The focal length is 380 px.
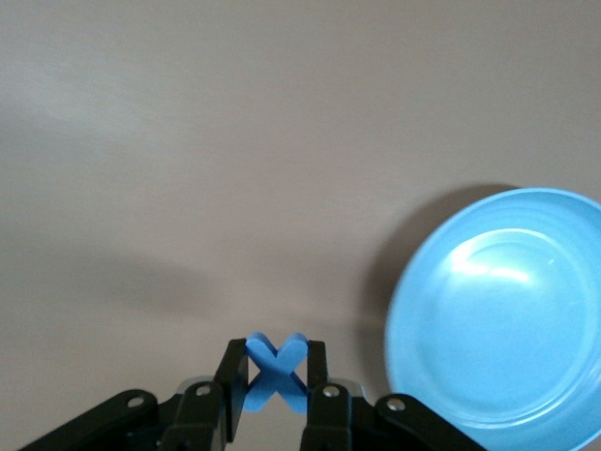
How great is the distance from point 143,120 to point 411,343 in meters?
0.231

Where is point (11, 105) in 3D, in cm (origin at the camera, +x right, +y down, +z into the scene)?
(-17.5, -7.3, 22.6)

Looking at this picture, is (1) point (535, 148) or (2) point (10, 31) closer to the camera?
(2) point (10, 31)

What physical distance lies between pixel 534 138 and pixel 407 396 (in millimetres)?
236

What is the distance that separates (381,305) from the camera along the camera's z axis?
0.266m

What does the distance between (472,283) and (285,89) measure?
187 mm

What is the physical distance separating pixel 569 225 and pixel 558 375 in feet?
0.372

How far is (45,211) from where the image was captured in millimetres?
233

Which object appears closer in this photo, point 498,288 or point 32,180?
point 32,180

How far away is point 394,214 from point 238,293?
0.394 ft

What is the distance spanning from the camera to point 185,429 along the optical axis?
0.304ft

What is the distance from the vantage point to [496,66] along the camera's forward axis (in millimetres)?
261

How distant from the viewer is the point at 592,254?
0.884ft

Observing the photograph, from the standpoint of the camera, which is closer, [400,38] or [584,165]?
[400,38]

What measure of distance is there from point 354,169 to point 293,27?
0.099m

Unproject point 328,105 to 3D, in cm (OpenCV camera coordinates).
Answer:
(1.8, -8.0, 24.9)

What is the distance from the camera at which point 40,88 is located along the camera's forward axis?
0.227 metres

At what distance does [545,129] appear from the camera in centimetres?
26.9

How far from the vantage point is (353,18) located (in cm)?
24.6

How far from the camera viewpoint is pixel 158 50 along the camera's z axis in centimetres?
23.3

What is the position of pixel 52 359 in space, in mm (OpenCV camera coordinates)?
(-162, 88, 242)
